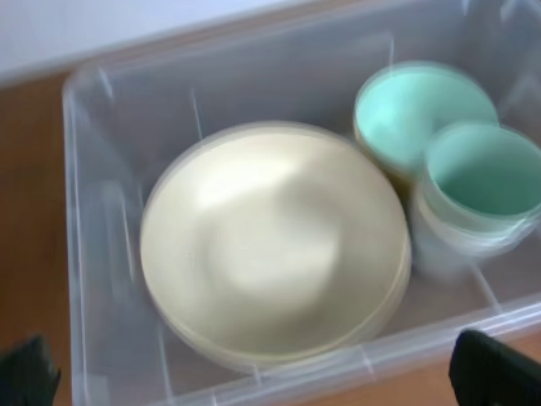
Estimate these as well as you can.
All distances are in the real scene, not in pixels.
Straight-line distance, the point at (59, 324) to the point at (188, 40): 382 mm.
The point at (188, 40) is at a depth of 552 mm.
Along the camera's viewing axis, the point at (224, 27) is 557 mm out.
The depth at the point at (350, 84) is 420 mm.
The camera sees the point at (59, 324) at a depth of 372 mm.
